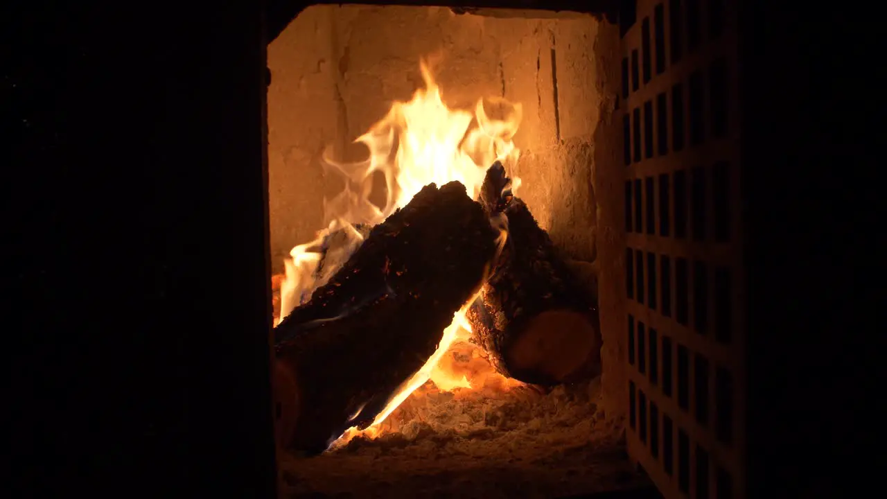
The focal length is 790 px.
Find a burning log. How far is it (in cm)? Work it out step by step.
Location: (379, 315)
Edges: (283, 445), (472, 201)
Apparent size = sqrt((472 - 283)^2 + (445 - 201)^2) = 309 px
True size ≈ 23.6 cm
Depth = focal length * true size / apparent size = 790 * 23.6 / 309 = 60.3 cm
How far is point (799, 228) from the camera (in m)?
0.387
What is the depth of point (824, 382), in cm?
39.1
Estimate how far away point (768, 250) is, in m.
0.385
